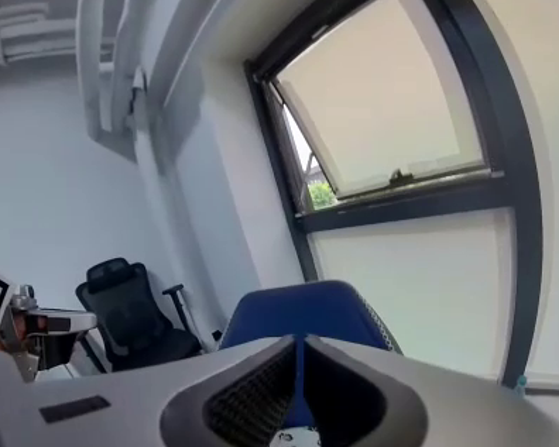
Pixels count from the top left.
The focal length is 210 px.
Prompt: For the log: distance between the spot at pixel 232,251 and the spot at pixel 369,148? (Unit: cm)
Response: Approximately 82.0 cm

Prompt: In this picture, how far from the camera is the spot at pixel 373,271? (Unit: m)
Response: Approximately 0.860 m

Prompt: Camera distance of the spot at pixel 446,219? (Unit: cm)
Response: Approximately 58.0 cm

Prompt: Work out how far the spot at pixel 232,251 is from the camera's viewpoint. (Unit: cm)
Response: Approximately 103.9 cm

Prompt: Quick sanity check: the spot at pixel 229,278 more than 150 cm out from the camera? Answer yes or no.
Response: No

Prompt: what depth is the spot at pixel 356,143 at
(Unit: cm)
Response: Approximately 93.6 cm

